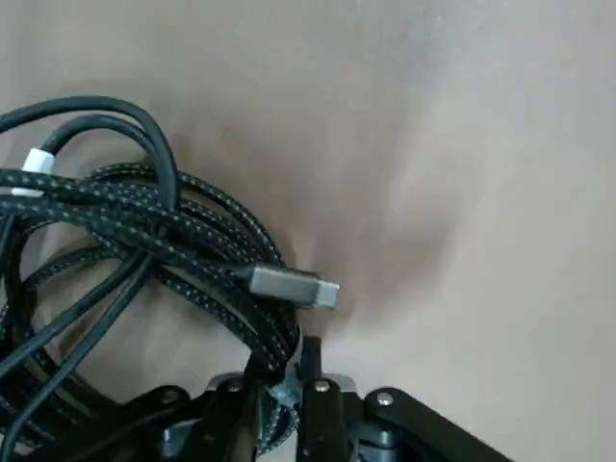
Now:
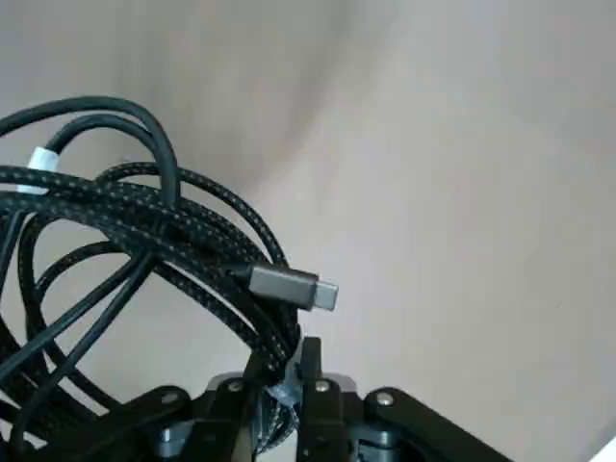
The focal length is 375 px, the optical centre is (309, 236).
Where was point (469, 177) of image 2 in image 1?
out of view
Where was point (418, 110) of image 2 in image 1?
[544, 218]
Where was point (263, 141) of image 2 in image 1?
hidden
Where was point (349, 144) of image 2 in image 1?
[397, 296]
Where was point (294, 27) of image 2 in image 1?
[261, 56]
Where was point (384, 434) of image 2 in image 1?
on the gripper
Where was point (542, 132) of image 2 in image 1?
out of view
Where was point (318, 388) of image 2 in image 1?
on the gripper
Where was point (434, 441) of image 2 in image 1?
on the gripper
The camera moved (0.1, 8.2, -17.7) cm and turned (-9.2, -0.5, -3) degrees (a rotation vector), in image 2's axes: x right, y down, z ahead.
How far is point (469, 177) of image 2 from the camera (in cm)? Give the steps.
Match in image 1: out of view, so can't triangulate
Estimated depth ≈ 33.6 cm
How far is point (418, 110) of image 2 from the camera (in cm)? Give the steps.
Match in image 1: (544, 218)
Lens distortion: small
With the camera's turn undone = (544, 218) rotated by (9.2, 0.5, 3) degrees = (555, 169)
Parallax in x = 555 − 418 = 137 px
Pixels from centre = 555 − 309 = 246 px
Depth = (focal length × move right − pixels from centre × move ahead) / parallax = (375 × 0.1 − 246 × (-17.7)) / 137 = (37.5 − (-4354.2)) / 137 = 4391.7 / 137 = 32.1 cm
